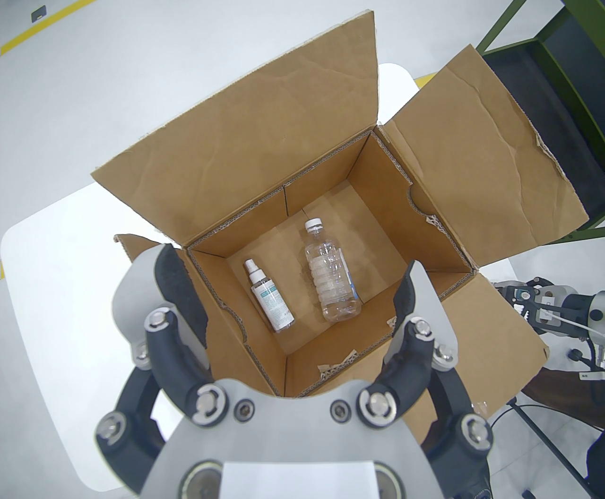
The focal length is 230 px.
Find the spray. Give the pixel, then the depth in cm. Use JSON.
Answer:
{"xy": [268, 295], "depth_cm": 39.0}

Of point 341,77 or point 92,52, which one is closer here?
point 341,77

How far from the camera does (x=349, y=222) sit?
0.44 m

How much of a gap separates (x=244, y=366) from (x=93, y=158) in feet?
4.64

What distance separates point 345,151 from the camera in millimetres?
312

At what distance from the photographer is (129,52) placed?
113.4cm

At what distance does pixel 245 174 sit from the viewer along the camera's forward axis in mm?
254

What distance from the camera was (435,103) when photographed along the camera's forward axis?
24.8cm

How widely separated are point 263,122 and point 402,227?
274 millimetres

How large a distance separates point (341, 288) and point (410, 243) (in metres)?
0.14

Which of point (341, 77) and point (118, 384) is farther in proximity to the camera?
point (118, 384)

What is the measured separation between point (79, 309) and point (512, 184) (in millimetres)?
717

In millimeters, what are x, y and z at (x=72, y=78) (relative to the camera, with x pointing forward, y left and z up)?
(1111, 1235, 960)

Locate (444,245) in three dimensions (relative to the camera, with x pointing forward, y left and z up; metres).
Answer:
(0.302, -0.206, 0.007)

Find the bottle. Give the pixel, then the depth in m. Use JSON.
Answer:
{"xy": [331, 278], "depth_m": 0.387}

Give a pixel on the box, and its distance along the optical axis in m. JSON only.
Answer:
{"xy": [326, 166], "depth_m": 0.316}

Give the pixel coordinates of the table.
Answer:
[38, 283]

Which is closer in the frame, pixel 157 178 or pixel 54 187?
pixel 157 178

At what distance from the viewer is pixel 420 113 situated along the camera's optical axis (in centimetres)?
26.2

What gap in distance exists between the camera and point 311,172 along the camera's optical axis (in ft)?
0.99

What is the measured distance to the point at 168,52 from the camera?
1.14 metres
